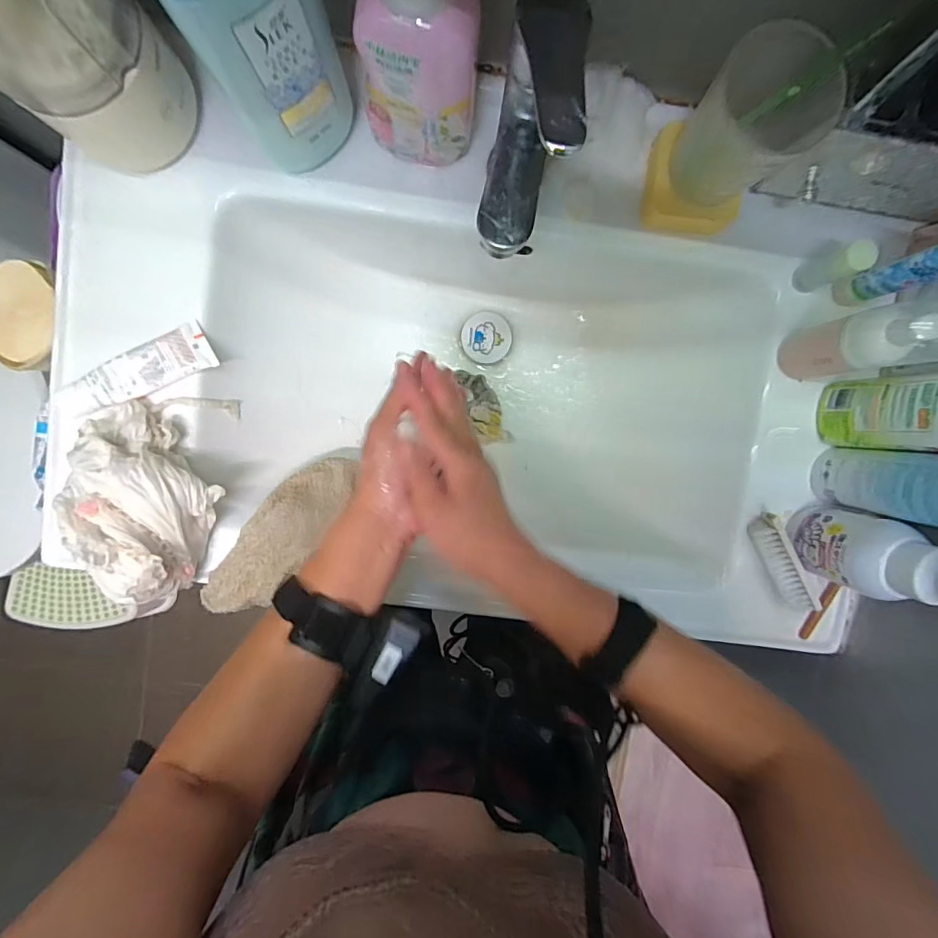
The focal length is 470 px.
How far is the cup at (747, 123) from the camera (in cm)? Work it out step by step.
Endpoints: (819, 29), (700, 206)
Actual size ≈ 16.6 cm
Size in pixels = √((819 − 700)² + (206 − 29)²) = 213 px
Distance = focal length × actual size / size in pixels = 470 × 16.6 / 213 = 36.6 cm
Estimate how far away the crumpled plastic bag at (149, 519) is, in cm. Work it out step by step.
Endpoints: (79, 430), (198, 571)
Actual size ≈ 16.3 cm
Size in pixels = √((198 − 79)² + (571 − 430)²) = 185 px
Distance = focal length × actual size / size in pixels = 470 × 16.3 / 185 = 41.4 cm
